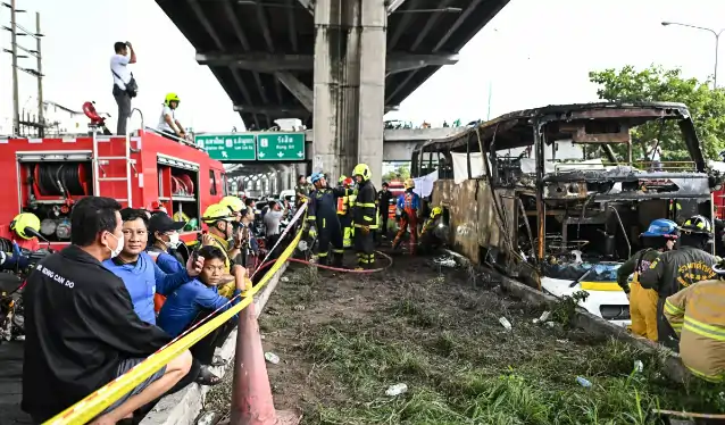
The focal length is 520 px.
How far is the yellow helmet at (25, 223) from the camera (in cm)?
566.0
